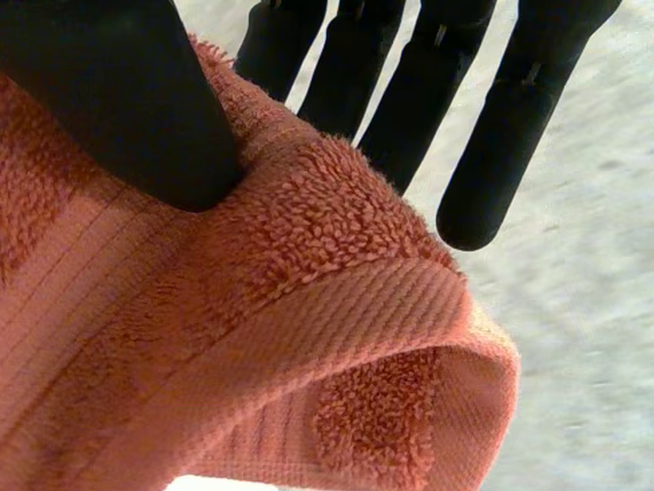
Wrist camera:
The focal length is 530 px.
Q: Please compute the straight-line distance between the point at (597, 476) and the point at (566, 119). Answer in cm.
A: 32.6 cm
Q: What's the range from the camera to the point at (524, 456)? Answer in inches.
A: 19.7 in or so.
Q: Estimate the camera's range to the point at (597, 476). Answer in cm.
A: It's roughly 49.3 cm from the lens.
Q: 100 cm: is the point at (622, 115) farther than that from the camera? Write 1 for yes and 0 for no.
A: 0
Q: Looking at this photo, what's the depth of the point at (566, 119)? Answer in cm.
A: About 48.5 cm.
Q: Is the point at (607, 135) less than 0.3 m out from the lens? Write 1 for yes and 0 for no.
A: 0
